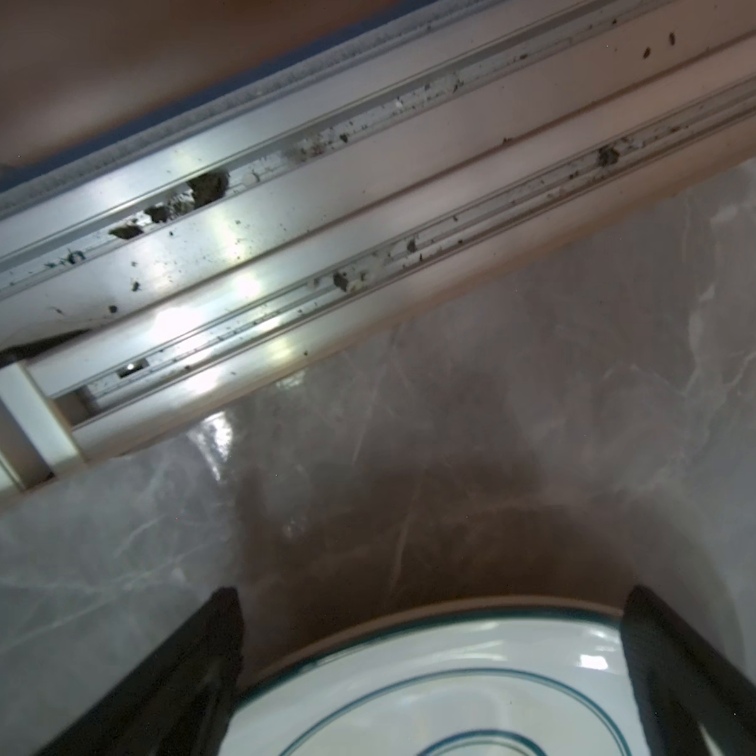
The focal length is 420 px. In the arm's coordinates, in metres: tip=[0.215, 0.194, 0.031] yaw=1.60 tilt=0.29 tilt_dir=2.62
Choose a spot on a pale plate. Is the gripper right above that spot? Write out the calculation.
Pale plate: pixel (499, 681)
Where the gripper would land: (419, 549)
Error right in the image: about 0.018 m
Error up in the image: about -0.027 m
Image right, in the arm's axes = (cos(yaw), sin(yaw)) = (cos(1.60), sin(1.60)) = (-0.029, 1.000)
Image up, in the arm's axes = (-sin(yaw), cos(yaw)) = (-1.000, -0.029)
Move = error right * image right + error up * image up = 0.018 * (-0.029, 1.000) + (-0.027) * (-1.000, -0.029) = (0.026, 0.019) m
Goal = tip + move = (0.215, 0.194) + (0.026, 0.019) = (0.241, 0.213) m
Distance to move = sqrt(0.026^2 + 0.019^2) = 0.032 m
Lined up (within 0.02 m)? 0.032 >= 0.02, so no
